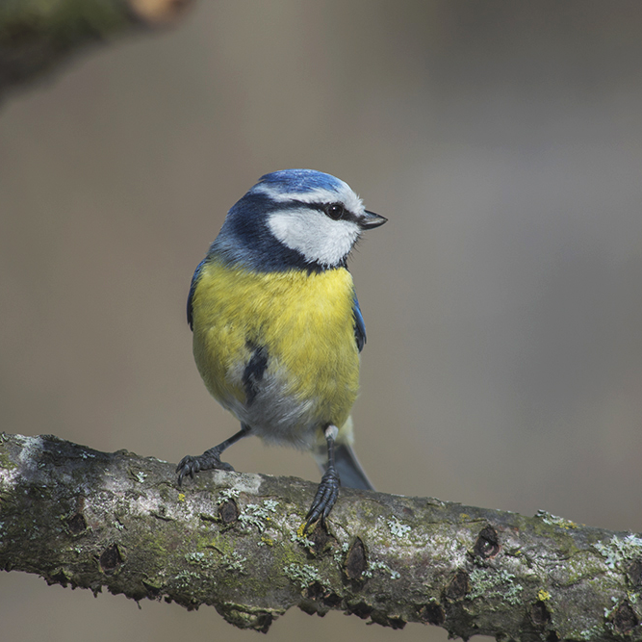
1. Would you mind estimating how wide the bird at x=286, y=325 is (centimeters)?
4.6
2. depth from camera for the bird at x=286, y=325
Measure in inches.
8.9
